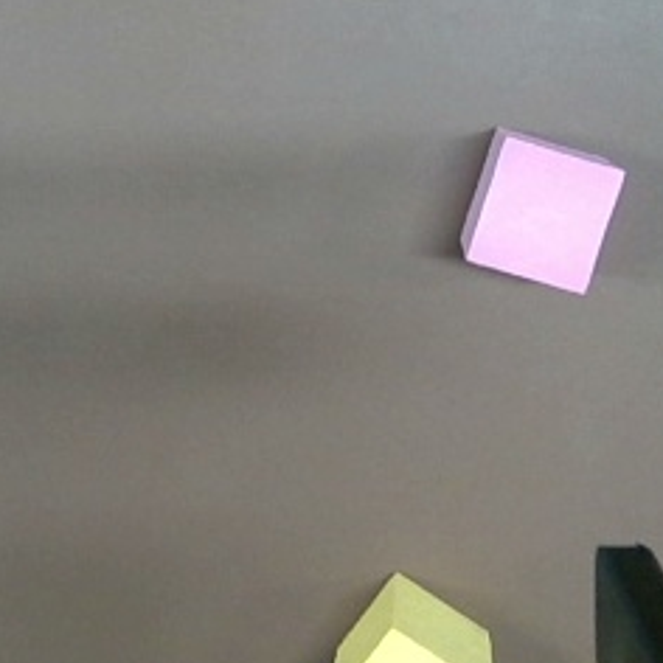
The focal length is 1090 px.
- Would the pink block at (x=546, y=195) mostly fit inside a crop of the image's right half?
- yes
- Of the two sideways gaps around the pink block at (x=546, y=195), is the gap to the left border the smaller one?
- no
